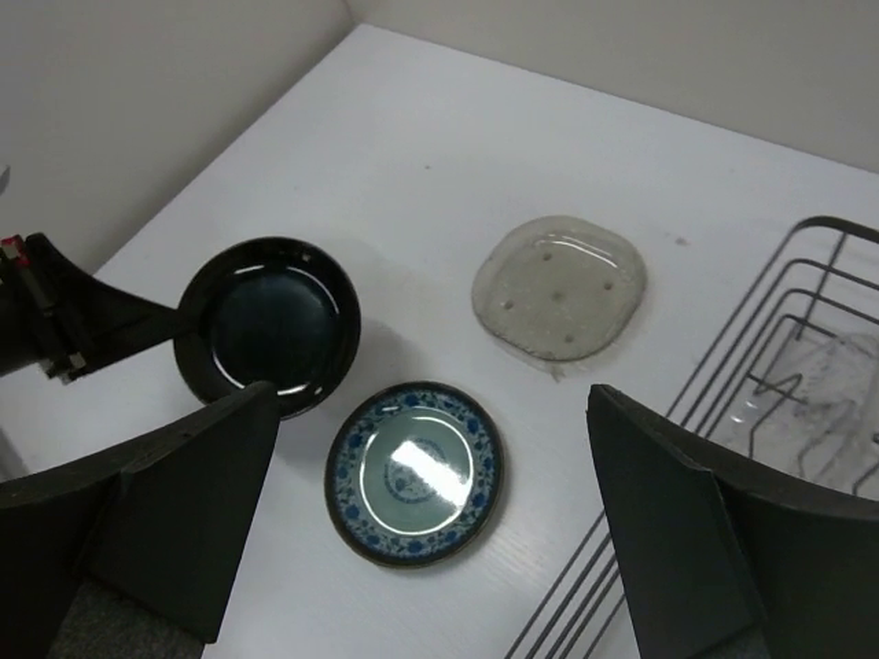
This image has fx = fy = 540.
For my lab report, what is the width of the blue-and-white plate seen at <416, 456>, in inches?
5.8 in
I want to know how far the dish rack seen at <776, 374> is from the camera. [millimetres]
415 mm
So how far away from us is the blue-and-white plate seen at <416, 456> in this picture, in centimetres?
45.1 cm
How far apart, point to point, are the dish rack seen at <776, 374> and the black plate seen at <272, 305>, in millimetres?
400 mm
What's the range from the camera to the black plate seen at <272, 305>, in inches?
17.1 in
